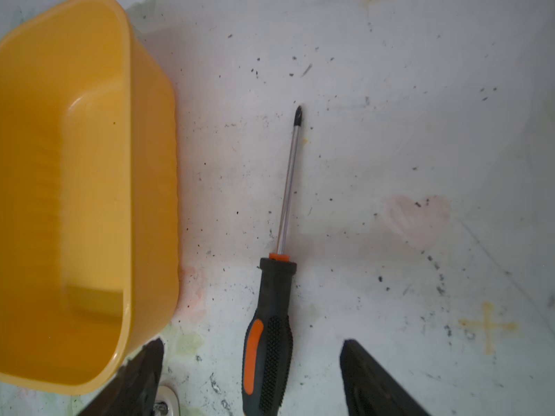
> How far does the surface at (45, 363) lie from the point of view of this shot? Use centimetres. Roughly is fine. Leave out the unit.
15
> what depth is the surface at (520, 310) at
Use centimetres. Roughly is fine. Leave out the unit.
14
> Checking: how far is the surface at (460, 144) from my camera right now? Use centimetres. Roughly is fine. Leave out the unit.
16
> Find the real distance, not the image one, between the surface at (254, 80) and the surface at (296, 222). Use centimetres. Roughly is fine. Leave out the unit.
11
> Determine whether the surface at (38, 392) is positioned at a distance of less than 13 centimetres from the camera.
no
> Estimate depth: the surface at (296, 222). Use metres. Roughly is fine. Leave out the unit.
0.17
